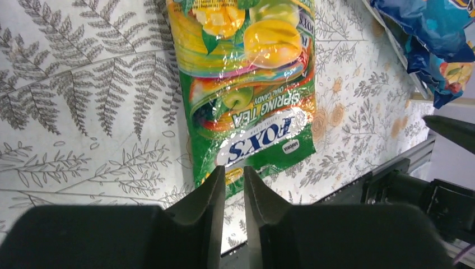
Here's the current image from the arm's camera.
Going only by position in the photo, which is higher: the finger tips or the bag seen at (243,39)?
the bag seen at (243,39)
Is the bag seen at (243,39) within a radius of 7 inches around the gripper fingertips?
yes
